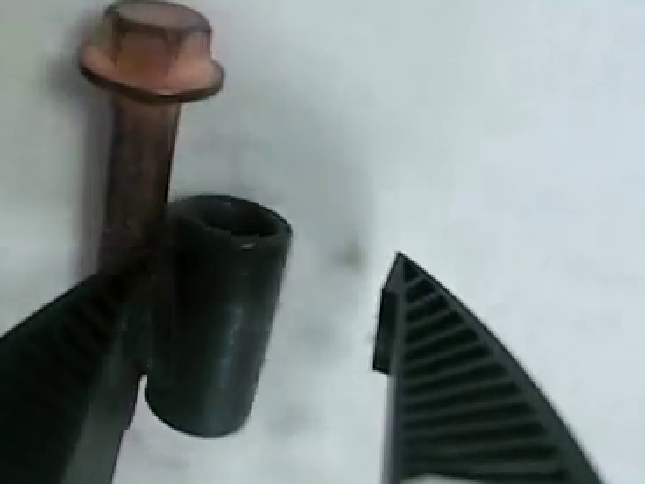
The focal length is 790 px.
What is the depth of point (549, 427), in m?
0.09
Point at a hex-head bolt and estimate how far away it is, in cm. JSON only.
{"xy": [148, 78], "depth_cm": 12.1}
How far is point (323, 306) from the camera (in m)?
0.15
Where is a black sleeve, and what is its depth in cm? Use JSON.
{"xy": [219, 311], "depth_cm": 12.5}
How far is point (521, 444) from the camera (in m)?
0.09
